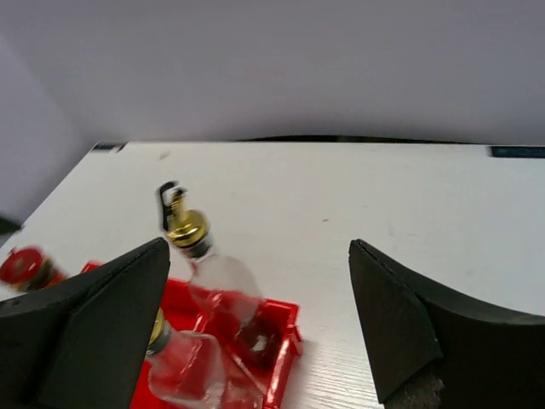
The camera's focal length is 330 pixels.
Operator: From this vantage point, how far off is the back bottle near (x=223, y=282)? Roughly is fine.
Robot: It's 32 cm away.
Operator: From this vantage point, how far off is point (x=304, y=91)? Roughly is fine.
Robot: It's 70 cm away.
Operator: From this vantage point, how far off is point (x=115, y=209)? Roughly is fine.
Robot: It's 74 cm away.
